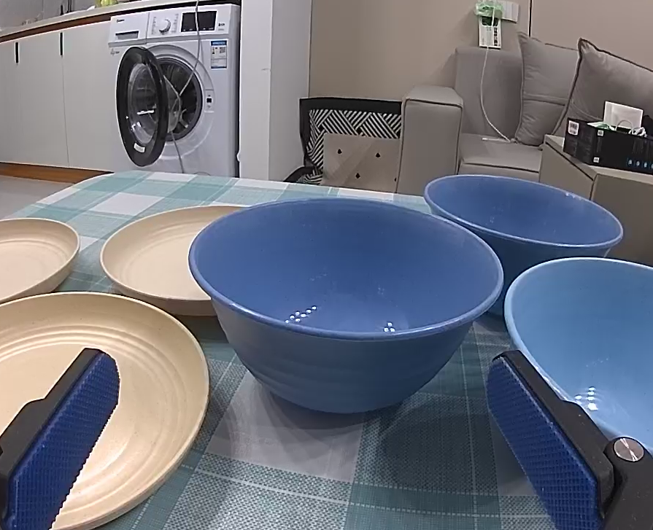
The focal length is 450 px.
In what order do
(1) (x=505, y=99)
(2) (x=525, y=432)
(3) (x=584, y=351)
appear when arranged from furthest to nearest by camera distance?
1. (1) (x=505, y=99)
2. (3) (x=584, y=351)
3. (2) (x=525, y=432)

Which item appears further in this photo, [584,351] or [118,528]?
[584,351]

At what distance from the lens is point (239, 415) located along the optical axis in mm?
238

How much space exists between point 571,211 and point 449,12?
179.1cm

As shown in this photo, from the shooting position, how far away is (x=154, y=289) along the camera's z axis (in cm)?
35.2

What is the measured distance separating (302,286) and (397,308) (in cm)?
6.5

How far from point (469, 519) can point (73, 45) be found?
2340mm

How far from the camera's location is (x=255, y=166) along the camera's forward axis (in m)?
1.748

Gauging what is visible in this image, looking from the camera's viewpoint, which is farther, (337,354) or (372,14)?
(372,14)

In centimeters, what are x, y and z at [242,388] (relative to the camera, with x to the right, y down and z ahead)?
(-4.9, 7.4, 25.8)

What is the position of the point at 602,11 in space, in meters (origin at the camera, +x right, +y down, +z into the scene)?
(1.309, -1.137, 1.537)

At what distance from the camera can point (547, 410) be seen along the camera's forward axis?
0.273ft

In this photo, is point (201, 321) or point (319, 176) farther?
point (319, 176)

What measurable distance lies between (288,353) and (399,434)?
0.093 meters

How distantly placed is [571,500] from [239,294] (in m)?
0.222

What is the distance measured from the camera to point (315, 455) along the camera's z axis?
0.706ft

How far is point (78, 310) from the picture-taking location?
27.8cm

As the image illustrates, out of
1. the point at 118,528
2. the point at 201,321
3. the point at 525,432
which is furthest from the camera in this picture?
the point at 201,321

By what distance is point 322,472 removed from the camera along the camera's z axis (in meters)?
0.205

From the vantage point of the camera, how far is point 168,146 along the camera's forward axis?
1.727 meters

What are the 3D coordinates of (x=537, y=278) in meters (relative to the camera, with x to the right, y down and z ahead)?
(0.111, 0.008, 0.218)

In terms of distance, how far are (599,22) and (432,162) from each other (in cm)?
126.2

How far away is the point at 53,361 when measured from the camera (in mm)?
245
